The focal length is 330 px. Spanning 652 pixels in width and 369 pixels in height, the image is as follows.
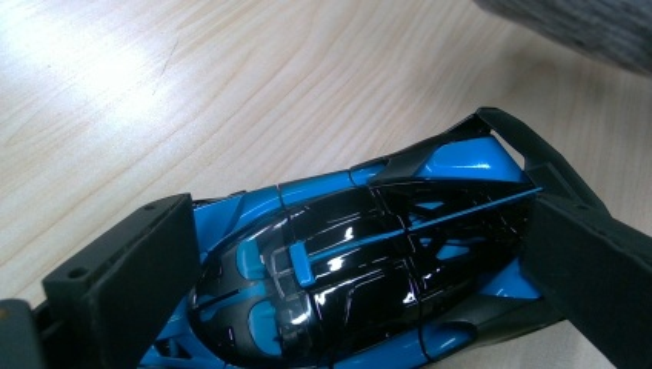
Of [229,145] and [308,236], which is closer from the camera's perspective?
[308,236]

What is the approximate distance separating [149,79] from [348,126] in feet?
0.336

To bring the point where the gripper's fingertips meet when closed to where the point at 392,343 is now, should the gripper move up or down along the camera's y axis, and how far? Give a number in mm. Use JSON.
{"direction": "down", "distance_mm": 33}

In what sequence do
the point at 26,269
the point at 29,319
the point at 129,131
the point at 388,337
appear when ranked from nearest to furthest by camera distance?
the point at 29,319 < the point at 388,337 < the point at 26,269 < the point at 129,131

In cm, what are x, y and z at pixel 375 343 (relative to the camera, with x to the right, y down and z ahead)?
(1.3, 4.1, 8.5)

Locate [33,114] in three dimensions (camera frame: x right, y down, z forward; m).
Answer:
(-0.135, -0.032, 0.152)

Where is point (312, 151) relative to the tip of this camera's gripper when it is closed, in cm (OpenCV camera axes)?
(-1.5, -2.2, 3.3)

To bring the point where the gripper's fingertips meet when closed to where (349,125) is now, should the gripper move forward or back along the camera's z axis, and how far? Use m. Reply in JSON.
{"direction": "forward", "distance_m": 0.041}

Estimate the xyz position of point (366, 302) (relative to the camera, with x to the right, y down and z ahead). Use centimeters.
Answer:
(1.0, 2.9, 8.3)

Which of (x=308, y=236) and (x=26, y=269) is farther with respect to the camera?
(x=26, y=269)

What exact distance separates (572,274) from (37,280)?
0.158m

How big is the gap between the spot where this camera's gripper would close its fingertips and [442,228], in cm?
3.1

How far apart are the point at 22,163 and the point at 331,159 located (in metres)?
0.129

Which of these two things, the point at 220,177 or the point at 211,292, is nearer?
the point at 211,292

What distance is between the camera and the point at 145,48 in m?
0.178

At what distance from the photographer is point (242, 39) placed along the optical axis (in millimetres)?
184

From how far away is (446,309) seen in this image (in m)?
0.087

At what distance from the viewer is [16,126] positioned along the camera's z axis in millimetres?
148

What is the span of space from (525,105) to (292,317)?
0.501ft

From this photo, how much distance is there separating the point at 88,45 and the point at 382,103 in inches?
6.29

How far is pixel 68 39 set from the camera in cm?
18.0

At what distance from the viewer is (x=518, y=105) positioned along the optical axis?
0.540 ft

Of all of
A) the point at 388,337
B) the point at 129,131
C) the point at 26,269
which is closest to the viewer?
the point at 388,337

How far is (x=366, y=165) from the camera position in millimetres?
114

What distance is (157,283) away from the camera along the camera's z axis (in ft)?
0.225

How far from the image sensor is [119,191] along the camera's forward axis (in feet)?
0.436

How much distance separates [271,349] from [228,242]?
0.032m
